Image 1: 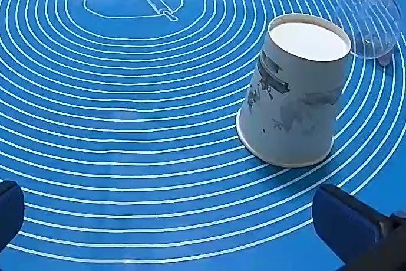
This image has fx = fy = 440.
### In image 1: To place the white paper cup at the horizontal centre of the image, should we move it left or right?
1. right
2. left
2. left

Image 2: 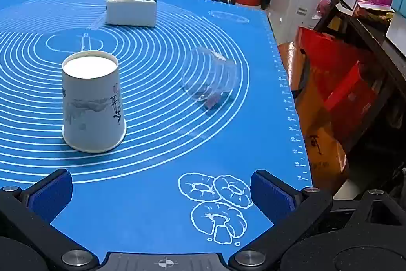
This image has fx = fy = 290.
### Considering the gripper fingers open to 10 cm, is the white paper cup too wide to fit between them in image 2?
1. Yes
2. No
2. No

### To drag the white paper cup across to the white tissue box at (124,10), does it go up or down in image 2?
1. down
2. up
2. up

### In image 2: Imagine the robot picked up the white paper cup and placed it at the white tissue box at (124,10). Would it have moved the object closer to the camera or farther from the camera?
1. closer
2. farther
2. farther

